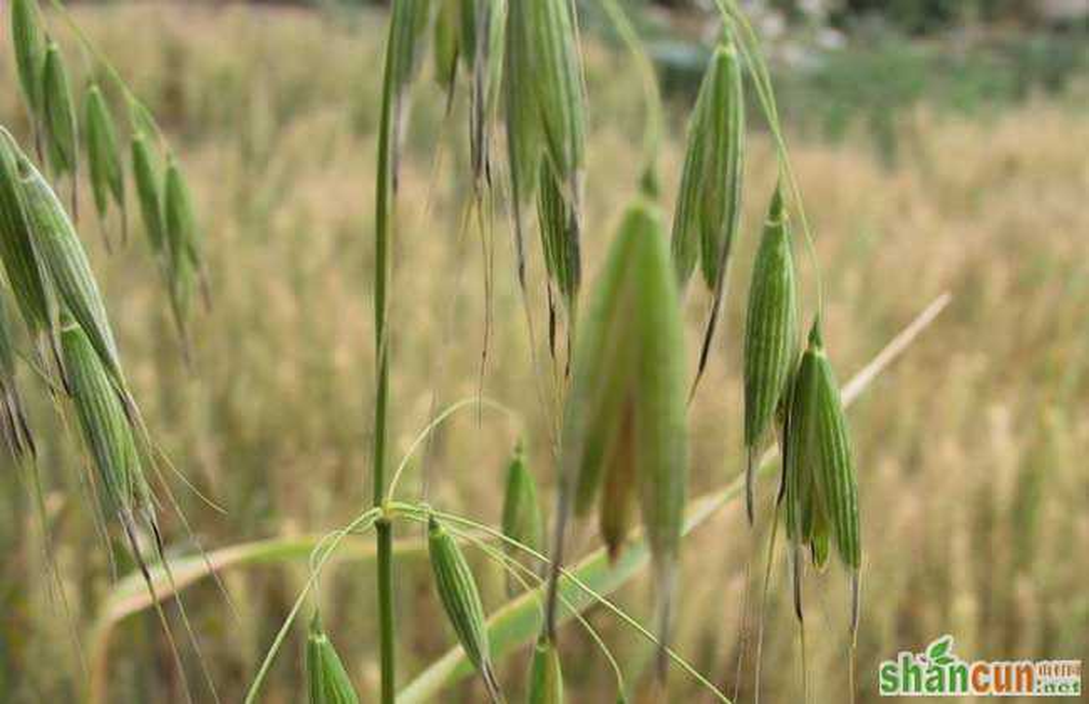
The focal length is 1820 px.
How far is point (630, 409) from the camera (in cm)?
11.0
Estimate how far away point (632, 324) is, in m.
0.107
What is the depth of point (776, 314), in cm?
13.6
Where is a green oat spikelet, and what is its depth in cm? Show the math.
Pixel: (637, 389)
Opposite edges: (634, 205), (660, 641)
Span in the image = sqrt((660 - 634)^2 + (641 - 205)^2) = 437 px
Real span: about 2.6 cm
Distance from the camera = focal length * real span / span in the image = 1820 * 2.6 / 437 = 10.8 cm
